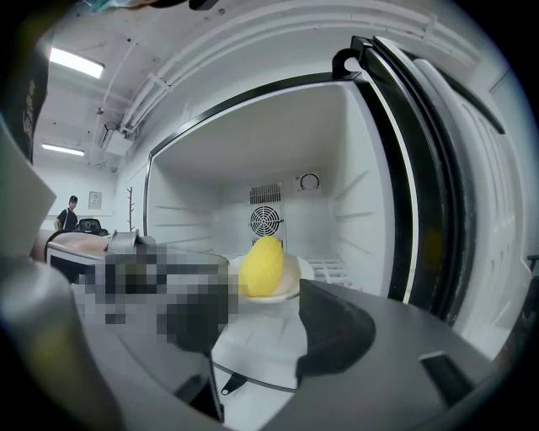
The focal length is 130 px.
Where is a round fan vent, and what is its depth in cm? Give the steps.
Pixel: (264, 220)
Edges: (251, 214), (278, 228)
Apparent size = sqrt((278 - 251)^2 + (228 - 214)^2) = 30 px
Real size: about 7.9 cm
Depth = focal length * real size / apparent size = 130 * 7.9 / 30 = 34.2 cm
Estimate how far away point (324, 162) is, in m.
0.258
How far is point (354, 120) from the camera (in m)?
0.101
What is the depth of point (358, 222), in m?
0.138
